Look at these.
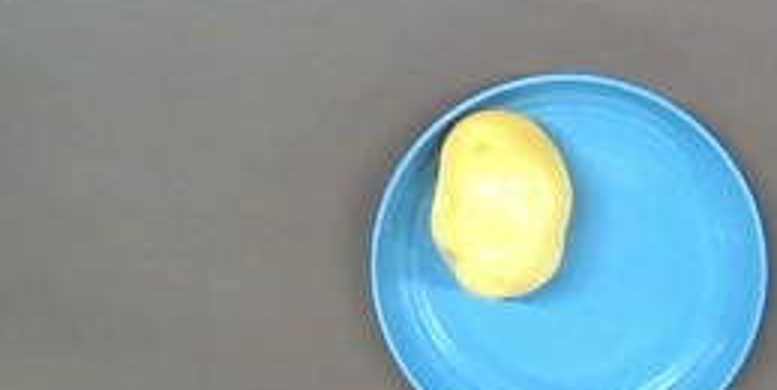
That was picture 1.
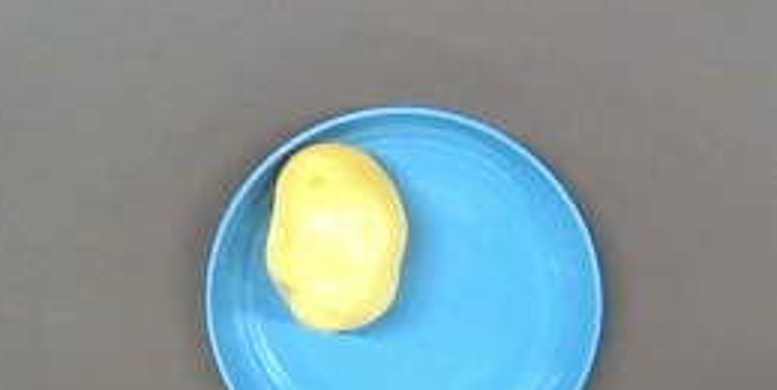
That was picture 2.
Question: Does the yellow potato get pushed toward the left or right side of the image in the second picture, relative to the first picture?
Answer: left

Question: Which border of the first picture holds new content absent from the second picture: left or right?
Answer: left

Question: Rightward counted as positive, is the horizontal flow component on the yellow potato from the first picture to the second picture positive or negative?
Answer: negative

